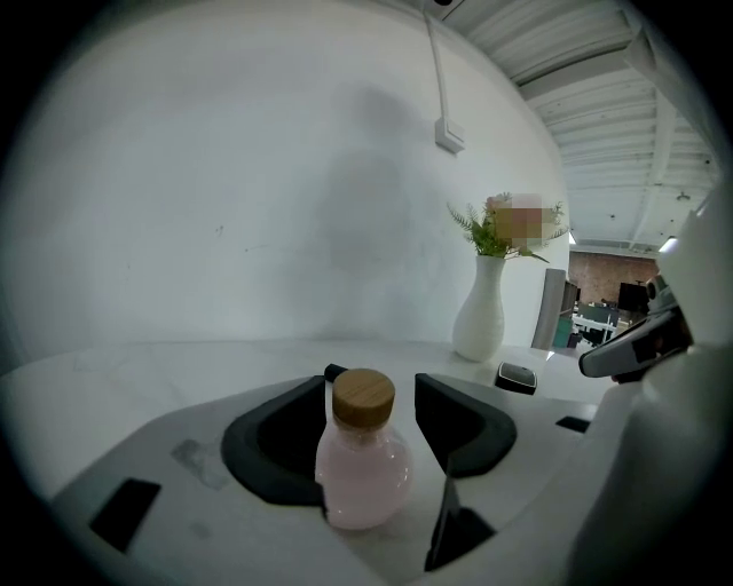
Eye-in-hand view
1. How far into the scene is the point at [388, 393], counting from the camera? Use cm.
The camera is 7.1cm from the point at [388, 393].
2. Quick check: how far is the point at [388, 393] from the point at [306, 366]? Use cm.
They're about 21.2cm apart.
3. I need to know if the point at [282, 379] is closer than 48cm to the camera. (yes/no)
Yes
